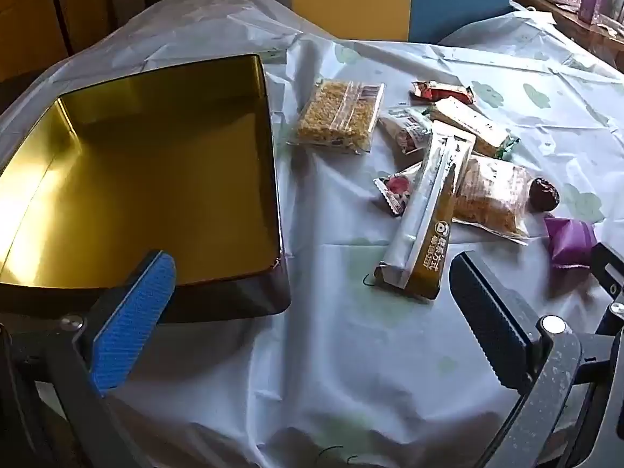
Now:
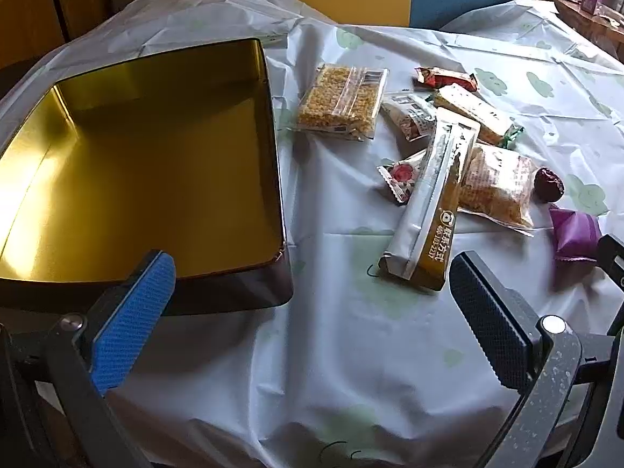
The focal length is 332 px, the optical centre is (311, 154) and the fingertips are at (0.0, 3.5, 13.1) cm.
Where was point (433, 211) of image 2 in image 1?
[428, 222]
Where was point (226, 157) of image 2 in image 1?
[227, 170]
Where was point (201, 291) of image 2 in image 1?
[200, 298]
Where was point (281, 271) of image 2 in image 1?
[279, 279]
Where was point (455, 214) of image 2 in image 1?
[450, 224]
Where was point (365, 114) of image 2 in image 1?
[362, 128]
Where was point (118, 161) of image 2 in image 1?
[121, 174]
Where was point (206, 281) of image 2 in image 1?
[205, 287]
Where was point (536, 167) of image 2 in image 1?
[531, 177]
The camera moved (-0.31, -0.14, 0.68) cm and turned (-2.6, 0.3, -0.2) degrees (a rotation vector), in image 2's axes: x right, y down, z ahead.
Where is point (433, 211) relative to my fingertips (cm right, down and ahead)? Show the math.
In image 1: (428, 222)
Lens distortion: small
Corrected for the turn = (428, 222) rotated by (2.6, -0.3, 0.2) degrees = (425, 207)
Shift in x = 425 − 433 = -8 px, too small to triangulate
Estimated depth ≈ 21.4 cm
Right of the camera ≈ 8.4 cm
Down from the camera ≈ 3.9 cm
From the fingertips = (right, down, depth) − fingertips = (8.4, 3.9, 21.4) − (0.0, 3.5, 13.1) = (8.4, 0.4, 8.3) cm
Between the fingers? no
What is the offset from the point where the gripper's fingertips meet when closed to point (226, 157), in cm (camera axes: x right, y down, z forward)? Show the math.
In image 1: (227, 170)
Lens distortion: small
Corrected for the turn = (227, 170) rotated by (2.6, -0.3, 0.2) degrees = (225, 155)
Shift in y = 155 − 157 = -2 px, too small to triangulate
Estimated depth ≈ 28.2 cm
Right of the camera = (x − centre x) × depth ÷ focal length = (226 − 311) × 28.2 ÷ 332 = -7.2 cm
Down from the camera = (y − centre y) × depth ÷ focal length = (157 − 154) × 28.2 ÷ 332 = 0.3 cm
From the fingertips = (right, down, depth) − fingertips = (-7.2, 0.3, 28.2) − (0.0, 3.5, 13.1) = (-7.2, -3.2, 15.1) cm
Between the fingers? no
